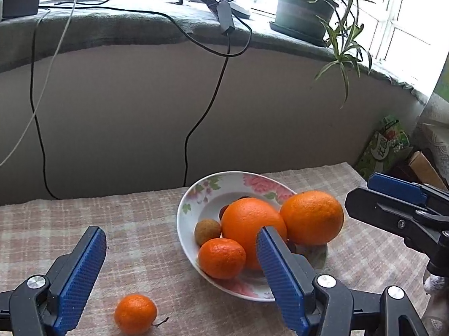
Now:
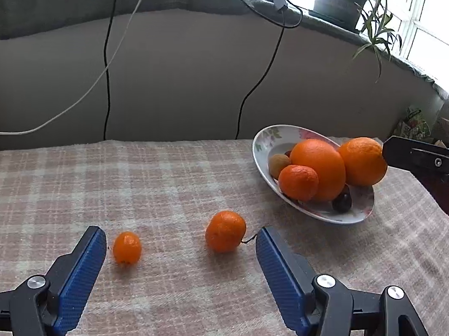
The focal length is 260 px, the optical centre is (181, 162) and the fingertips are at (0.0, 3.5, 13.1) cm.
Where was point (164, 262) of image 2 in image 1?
out of view
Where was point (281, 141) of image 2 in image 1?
[221, 192]
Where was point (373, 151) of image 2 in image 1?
[323, 212]
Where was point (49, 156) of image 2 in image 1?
out of view
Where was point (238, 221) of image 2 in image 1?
[146, 307]
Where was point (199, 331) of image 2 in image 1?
out of view
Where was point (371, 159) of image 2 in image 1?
[319, 221]
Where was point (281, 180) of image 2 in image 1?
[200, 258]
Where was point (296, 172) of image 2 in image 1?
[215, 252]
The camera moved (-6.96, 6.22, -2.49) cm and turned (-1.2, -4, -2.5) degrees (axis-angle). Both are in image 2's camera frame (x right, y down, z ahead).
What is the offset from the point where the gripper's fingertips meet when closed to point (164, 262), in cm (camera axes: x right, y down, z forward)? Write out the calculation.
Same point in image 1: out of view, so can't triangulate
Estimated depth ≈ 20.7 cm
Right of the camera ≈ -1.5 cm
Down from the camera ≈ 8.5 cm
From the fingertips = (right, down, depth) - fingertips = (-1.5, 8.5, 20.7) - (0.0, 3.5, 13.1) = (-1.5, 5.0, 7.6) cm
Is that point where the fingertips would close? no
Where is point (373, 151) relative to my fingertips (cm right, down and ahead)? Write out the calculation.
Same point in image 1: (323, 212)
Lens distortion: too large to triangulate
Estimated depth ≈ 23.8 cm
Right of the camera ≈ 22.0 cm
Down from the camera ≈ -1.2 cm
From the fingertips = (right, down, depth) - fingertips = (22.0, -1.2, 23.8) - (0.0, 3.5, 13.1) = (22.0, -4.7, 10.7) cm
Is that point where the fingertips would close? no
